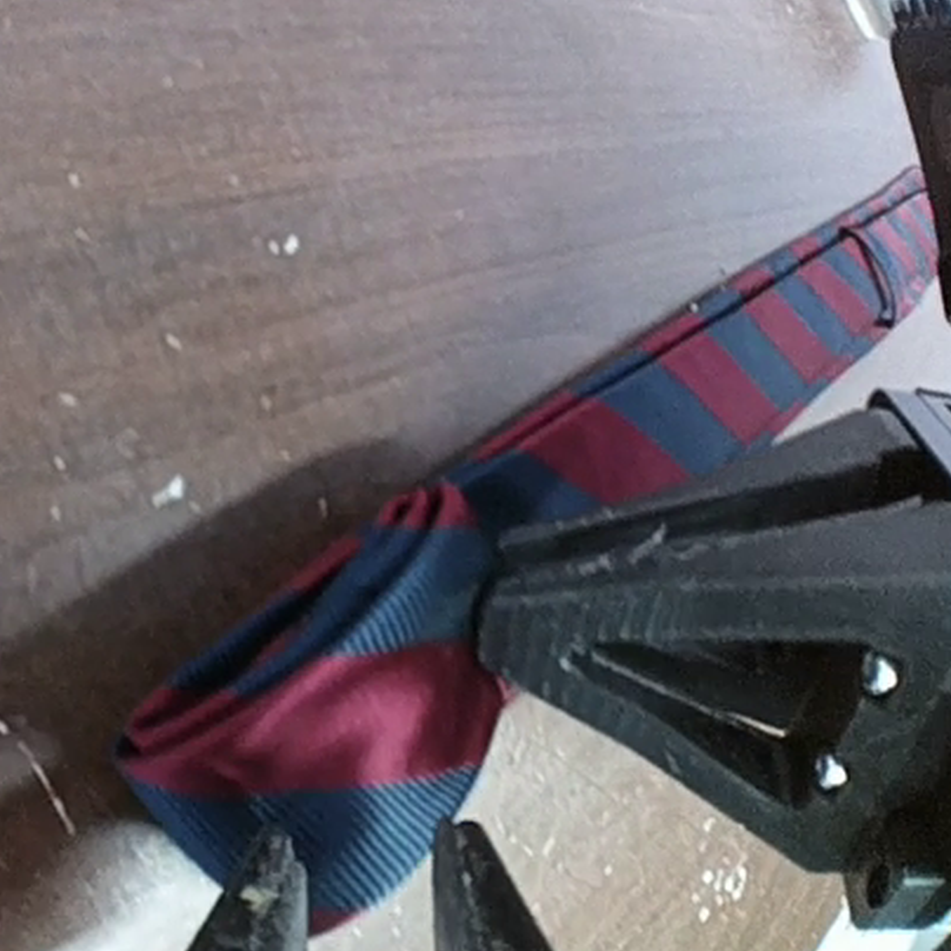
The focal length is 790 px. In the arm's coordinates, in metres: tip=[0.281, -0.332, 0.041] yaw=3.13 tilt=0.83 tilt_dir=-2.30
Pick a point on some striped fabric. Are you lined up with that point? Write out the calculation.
Striped fabric: at (337, 719)
Going straight down, the gripper lands at: (325, 831)
Error right in the image ≈ 0.003 m
Error up in the image ≈ 0.016 m
Image right, in the arm's axes = (cos(yaw), sin(yaw)) = (cos(3.13), sin(3.13)) = (-1.000, 0.012)
Image up, in the arm's axes = (-sin(yaw), cos(yaw)) = (-0.012, -1.000)
Move = error right · image right + error up · image up = 0.003 · (-1.000, 0.012) + 0.016 · (-0.012, -1.000) = (-0.003, -0.016) m
Target = tip + move = (0.281, -0.332) + (-0.003, -0.016) = (0.278, -0.348) m
Distance to move = √((-0.003)² + (-0.016)²) = 0.016 m
Lined up (within 0.02 m)? 0.016 < 0.02, so yes
